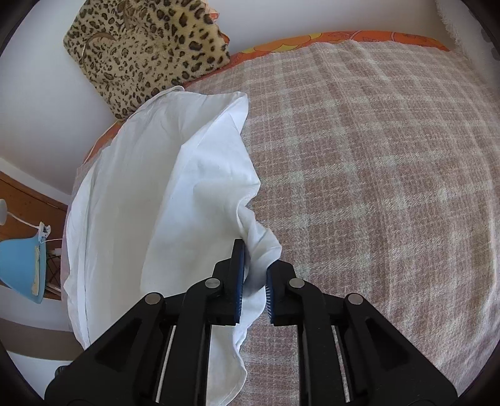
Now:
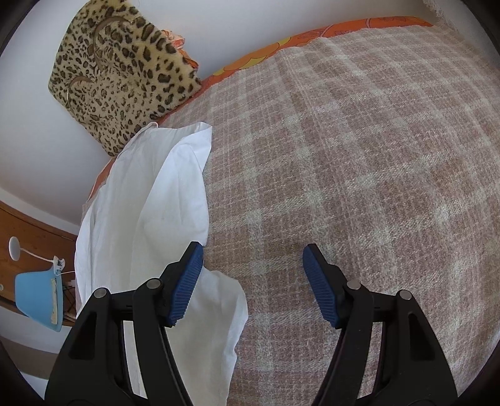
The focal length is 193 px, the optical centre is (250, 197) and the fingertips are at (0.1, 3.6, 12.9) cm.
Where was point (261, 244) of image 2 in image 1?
[303, 200]
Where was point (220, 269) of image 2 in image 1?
[260, 223]
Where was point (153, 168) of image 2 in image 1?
[180, 129]
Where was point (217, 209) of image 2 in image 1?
[258, 168]
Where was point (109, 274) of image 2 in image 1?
[111, 236]
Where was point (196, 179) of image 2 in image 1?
[236, 140]
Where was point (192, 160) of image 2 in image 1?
[230, 123]
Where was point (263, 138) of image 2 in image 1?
[303, 114]
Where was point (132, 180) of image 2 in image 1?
[150, 140]
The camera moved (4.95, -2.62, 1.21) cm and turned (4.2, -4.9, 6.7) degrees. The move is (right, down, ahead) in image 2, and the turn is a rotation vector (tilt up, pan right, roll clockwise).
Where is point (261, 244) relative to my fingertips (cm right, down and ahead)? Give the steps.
Same point in image 1: (303, 200)
Lens distortion: small
Corrected for the turn = (303, 200) rotated by (-4.2, 4.9, -6.7) degrees = (322, 207)
Parallax in x = 322 - 261 = 61 px
Pixels from centre = 322 - 250 = 72 px
Depth = (focal length * move right - pixels from centre * move ahead) / parallax = (193 * 4.95 - 72 * 1.21) / 61 = (955.35 - 87.12) / 61 = 868.23 / 61 = 14.2 cm
Right of the camera = (x - centre x) * depth / focal length = (261 - 250) * 14.2 / 193 = 0.8 cm
Down from the camera = (y - centre y) * depth / focal length = (244 - 197) * 14.2 / 193 = 3.5 cm
From the fingertips = (right, down, depth) - fingertips = (0.8, 3.5, 14.2) - (0.1, 3.6, 12.9) = (0.7, -0.1, 1.3) cm
Between the fingers? maybe
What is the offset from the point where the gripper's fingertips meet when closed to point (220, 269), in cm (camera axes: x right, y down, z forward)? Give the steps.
Same point in image 1: (260, 223)
Lens distortion: small
Corrected for the turn = (260, 223) rotated by (-4.2, 4.9, -6.7) degrees = (281, 235)
Parallax in x = 281 - 220 = 61 px
Pixels from centre = 281 - 250 = 31 px
Depth = (focal length * move right - pixels from centre * move ahead) / parallax = (193 * 4.95 - 31 * 1.21) / 61 = (955.35 - 37.51) / 61 = 917.84 / 61 = 15.0 cm
Right of the camera ≈ -2.5 cm
Down from the camera ≈ 6.0 cm
From the fingertips = (right, down, depth) - fingertips = (-2.5, 6.0, 15.0) - (0.1, 3.6, 12.9) = (-2.6, 2.4, 2.1) cm
Between the fingers? no
